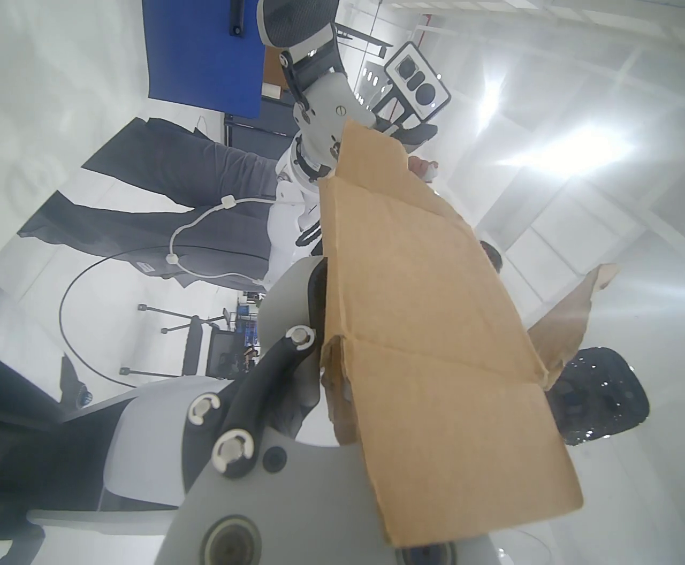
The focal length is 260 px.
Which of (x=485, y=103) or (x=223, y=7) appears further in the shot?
(x=485, y=103)

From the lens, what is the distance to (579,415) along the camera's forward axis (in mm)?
412

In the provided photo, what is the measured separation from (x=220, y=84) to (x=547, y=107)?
5711mm

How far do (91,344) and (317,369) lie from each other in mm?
1882

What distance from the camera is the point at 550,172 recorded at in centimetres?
397.1

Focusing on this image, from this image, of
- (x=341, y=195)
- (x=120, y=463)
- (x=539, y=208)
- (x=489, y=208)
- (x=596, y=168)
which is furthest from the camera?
(x=489, y=208)

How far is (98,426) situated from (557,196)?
5.536 meters

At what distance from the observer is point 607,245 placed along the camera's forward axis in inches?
126.19

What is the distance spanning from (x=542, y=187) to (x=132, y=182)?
5.434m

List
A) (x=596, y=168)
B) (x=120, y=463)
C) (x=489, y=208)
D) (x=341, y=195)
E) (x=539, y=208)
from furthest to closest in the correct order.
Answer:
(x=489, y=208)
(x=539, y=208)
(x=596, y=168)
(x=120, y=463)
(x=341, y=195)

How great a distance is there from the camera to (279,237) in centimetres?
42.3

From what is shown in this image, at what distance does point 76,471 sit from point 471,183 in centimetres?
634.1

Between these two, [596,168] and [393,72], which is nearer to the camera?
[393,72]

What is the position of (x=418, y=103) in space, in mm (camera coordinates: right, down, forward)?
(83, -171, 240)

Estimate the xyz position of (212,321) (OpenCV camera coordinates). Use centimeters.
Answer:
(-113.6, 37.7, 239.3)

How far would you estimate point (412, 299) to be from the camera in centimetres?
8.3

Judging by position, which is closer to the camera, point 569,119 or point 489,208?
point 569,119

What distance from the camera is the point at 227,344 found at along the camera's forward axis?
8.693 feet

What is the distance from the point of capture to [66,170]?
0.248m

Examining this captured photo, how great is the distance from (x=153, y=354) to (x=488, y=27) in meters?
7.816

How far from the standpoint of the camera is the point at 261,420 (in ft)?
0.218

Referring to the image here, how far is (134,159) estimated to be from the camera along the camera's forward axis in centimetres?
69.4

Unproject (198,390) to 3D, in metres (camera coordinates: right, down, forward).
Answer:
(-0.229, 0.185, 0.427)
